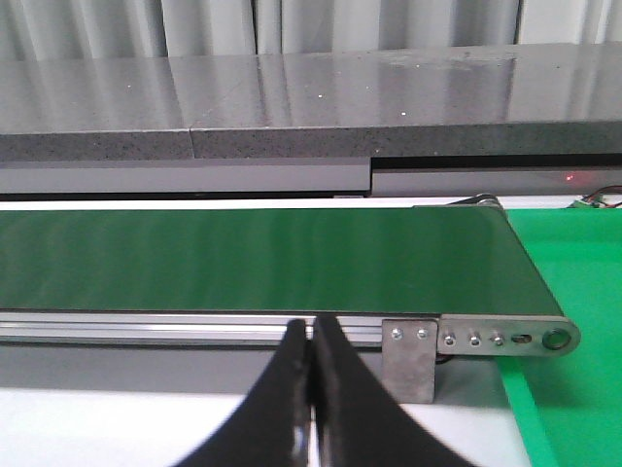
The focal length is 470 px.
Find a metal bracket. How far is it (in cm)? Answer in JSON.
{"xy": [409, 340], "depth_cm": 30.4}
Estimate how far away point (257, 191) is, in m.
0.64
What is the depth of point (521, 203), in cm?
57.5
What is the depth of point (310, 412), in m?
0.09
